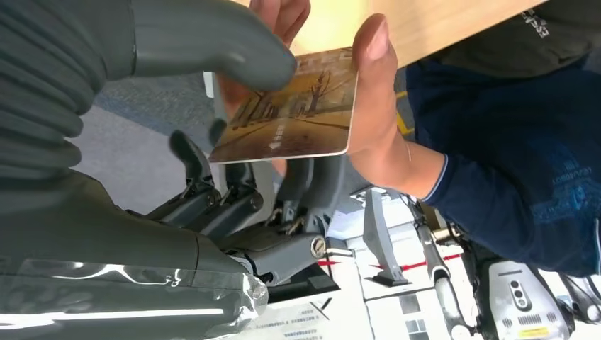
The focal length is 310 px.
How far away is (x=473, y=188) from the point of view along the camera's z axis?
354 millimetres

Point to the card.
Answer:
(290,109)

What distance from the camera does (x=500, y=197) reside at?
36.3cm
